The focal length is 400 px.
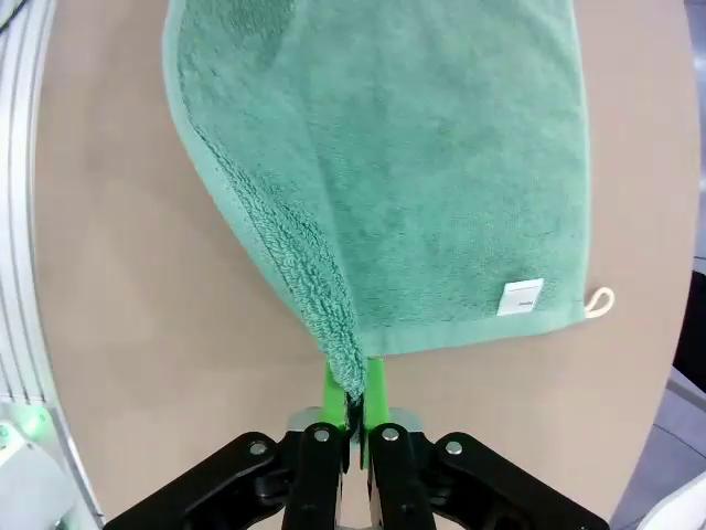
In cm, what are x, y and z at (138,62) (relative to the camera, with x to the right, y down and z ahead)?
(-13.9, -13.6, 20.6)

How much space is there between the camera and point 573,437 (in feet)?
1.079

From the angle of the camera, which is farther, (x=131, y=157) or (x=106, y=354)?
(x=106, y=354)

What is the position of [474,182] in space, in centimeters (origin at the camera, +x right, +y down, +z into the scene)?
(8.0, -6.0, 25.3)

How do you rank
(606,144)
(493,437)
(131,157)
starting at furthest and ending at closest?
1. (493,437)
2. (606,144)
3. (131,157)

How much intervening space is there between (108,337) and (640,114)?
1.525 feet

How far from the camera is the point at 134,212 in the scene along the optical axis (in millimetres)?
226

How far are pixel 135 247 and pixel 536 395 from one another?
32.9 cm

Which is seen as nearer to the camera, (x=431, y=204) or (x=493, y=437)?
(x=431, y=204)

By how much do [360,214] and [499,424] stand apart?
0.212m

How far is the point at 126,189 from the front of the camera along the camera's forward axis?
0.222 metres

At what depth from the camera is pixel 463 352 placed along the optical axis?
285 mm

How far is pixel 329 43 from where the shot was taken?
20.1cm

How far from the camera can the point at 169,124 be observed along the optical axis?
219 mm

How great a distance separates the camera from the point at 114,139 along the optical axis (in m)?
0.214

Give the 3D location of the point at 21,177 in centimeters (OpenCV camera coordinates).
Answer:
(-36.6, -10.6, 32.0)

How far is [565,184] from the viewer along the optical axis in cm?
26.7

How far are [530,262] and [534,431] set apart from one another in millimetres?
159

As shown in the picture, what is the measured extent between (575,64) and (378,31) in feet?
0.539

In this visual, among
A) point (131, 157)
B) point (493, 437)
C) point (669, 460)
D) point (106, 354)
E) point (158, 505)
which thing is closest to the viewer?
point (158, 505)

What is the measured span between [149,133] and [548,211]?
280 mm

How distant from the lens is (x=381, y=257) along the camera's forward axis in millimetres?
255

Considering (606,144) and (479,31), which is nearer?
(479,31)
